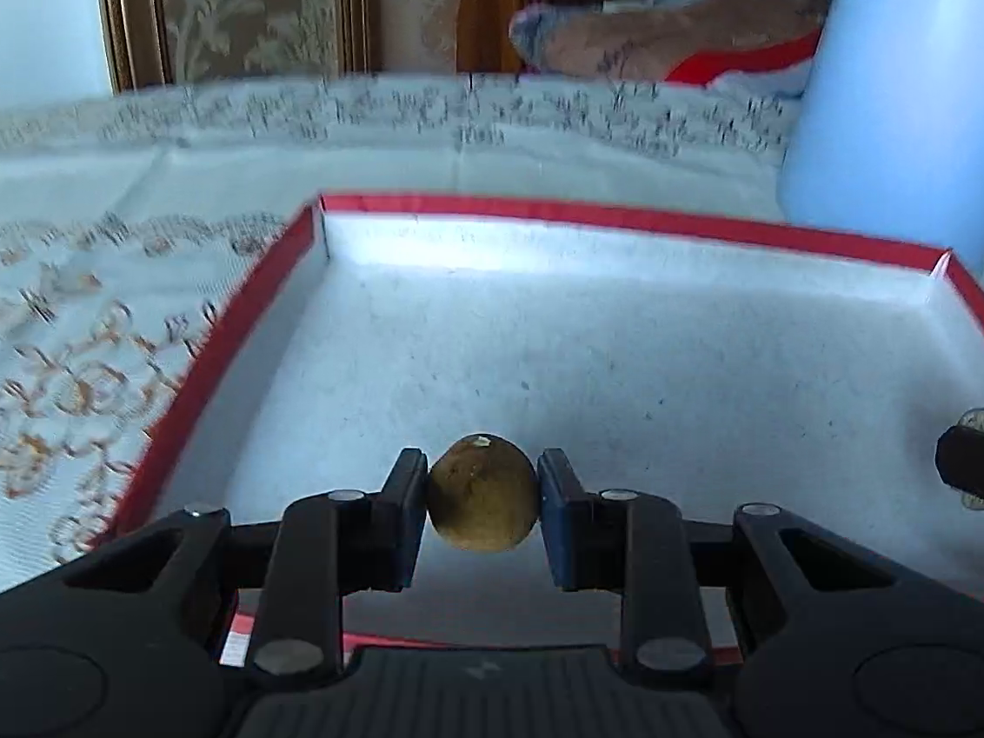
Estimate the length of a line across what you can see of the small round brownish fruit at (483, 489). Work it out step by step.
Physical size ≈ 2.7 cm
Opposite edges: (483, 433), (483, 553)
Apparent size = 553 - 433 = 120 px
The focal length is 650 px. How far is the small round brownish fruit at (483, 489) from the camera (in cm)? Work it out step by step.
Depth = focal length * physical size / apparent size = 650 * 2.7 / 120 = 14.6 cm
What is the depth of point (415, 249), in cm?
29.2
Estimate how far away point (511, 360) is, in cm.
25.1
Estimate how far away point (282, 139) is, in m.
0.421
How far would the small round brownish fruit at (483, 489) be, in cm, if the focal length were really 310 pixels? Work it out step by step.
Depth = focal length * physical size / apparent size = 310 * 2.7 / 120 = 7.0 cm
